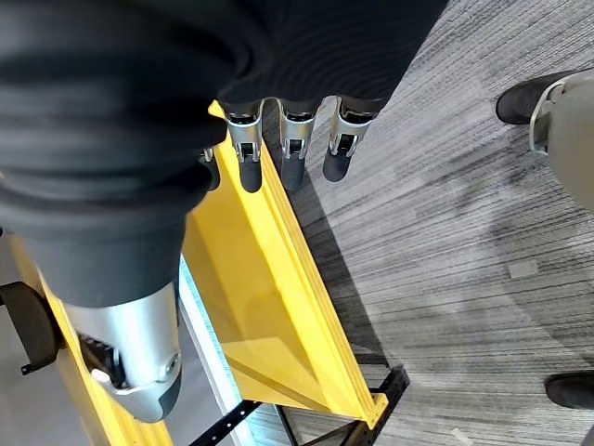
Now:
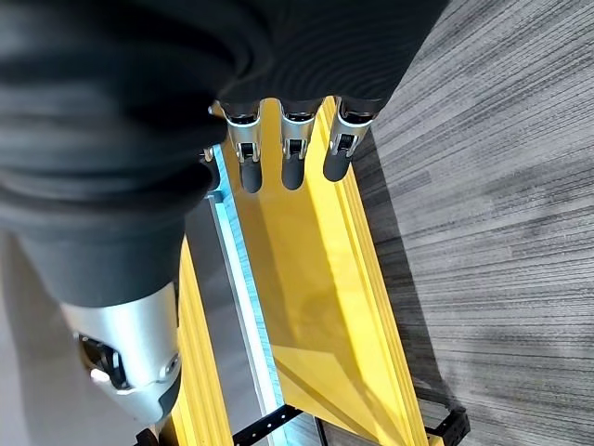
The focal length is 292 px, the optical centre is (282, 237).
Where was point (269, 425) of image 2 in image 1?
[229, 424]
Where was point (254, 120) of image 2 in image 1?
on the gripper
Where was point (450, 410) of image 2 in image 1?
[390, 368]
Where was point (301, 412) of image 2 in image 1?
[260, 403]
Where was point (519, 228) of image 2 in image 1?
[418, 192]
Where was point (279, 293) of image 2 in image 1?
[220, 290]
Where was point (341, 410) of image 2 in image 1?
[294, 391]
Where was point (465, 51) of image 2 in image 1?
hidden
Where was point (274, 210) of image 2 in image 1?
[201, 207]
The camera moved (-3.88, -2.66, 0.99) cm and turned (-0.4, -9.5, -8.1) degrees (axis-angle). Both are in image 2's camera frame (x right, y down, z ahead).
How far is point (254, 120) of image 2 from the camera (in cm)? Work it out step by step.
In image 1: it moves with the camera, so can't triangulate
Depth: about 13.7 cm
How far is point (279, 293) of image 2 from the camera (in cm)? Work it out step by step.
In image 1: (220, 290)
Lens distortion: small
Without the rotation = (220, 290) rotated by (0.4, 9.5, 8.1) degrees = (263, 281)
Shift in x = 263 - 279 = -16 px
Pixels from centre = 263 - 282 = -19 px
Depth = (focal length * move right - pixels from centre * move ahead) / shift = (292 * (-3.88) - (-19) * 0.99) / (-16) = (-1132.96 - (-18.81)) / (-16) = -1114.15 / (-16) = 69.6 cm
